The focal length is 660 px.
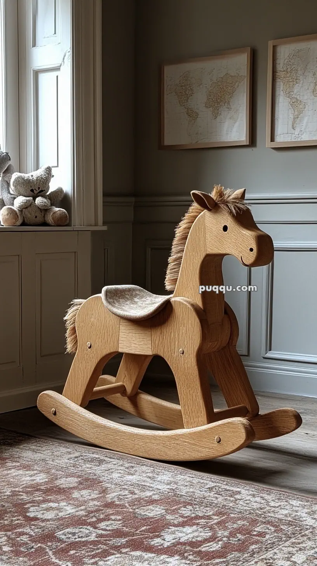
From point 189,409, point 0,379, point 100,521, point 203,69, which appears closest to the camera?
point 100,521

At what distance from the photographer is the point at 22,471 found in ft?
6.85

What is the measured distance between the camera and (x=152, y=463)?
7.11ft

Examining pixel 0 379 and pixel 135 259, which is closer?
pixel 0 379

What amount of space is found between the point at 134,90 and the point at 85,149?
0.64 meters

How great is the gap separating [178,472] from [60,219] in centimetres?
140

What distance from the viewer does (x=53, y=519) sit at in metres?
1.71

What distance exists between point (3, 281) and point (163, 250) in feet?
3.37

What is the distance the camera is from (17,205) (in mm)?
2961

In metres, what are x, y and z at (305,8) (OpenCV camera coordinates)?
(0.68, -1.27, 3.05)

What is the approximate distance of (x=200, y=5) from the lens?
11.0 ft

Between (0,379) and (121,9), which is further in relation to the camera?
(121,9)

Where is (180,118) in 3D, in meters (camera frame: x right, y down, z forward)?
(0.12, -0.85, 3.41)

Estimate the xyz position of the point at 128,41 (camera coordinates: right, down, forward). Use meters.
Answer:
(-0.16, -1.29, 3.52)

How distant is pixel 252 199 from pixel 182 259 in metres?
1.09

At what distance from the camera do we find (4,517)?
1.72m

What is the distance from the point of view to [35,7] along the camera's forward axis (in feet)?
10.4

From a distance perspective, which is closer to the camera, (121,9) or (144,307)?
(144,307)

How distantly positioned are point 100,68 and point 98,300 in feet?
4.45

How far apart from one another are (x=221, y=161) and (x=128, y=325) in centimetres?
137

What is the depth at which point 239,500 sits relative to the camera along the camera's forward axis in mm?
1849

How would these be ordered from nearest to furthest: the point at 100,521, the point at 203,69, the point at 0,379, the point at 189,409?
the point at 100,521 → the point at 189,409 → the point at 0,379 → the point at 203,69

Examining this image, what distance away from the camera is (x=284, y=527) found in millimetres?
1666
